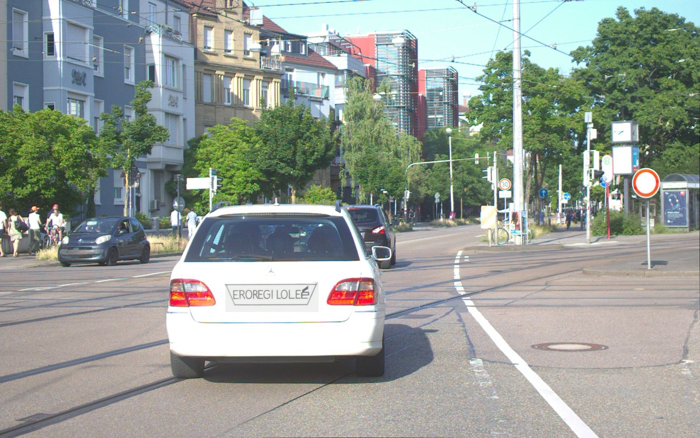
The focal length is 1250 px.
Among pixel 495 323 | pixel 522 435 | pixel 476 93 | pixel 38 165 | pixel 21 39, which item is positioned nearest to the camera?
pixel 522 435

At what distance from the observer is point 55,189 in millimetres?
47200

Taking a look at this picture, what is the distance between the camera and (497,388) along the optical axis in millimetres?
10037

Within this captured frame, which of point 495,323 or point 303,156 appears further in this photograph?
point 303,156

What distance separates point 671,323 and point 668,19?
206 feet

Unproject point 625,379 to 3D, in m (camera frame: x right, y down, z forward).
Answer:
(2.35, 1.38, 10.54)

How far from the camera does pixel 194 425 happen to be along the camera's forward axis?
857 centimetres

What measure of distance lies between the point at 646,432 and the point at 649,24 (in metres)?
70.2

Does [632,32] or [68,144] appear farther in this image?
[632,32]

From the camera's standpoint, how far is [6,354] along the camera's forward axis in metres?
12.6

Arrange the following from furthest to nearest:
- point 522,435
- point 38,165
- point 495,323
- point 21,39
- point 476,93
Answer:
point 476,93, point 21,39, point 38,165, point 495,323, point 522,435

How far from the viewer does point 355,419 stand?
28.5 feet

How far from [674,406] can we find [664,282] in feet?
48.3

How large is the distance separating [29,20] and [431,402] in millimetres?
50453

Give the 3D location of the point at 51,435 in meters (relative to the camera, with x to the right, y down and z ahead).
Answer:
(-1.92, 1.43, 8.12)

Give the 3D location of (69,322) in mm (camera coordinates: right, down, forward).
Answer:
(-3655, 1410, 16378)

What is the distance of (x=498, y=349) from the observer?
42.2 feet

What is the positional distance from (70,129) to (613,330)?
34.4 meters

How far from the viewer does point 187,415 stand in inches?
350

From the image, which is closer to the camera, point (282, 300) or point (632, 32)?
point (282, 300)

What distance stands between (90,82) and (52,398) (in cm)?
5214

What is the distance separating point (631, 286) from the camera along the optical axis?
74.8 feet

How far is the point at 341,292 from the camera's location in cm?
919
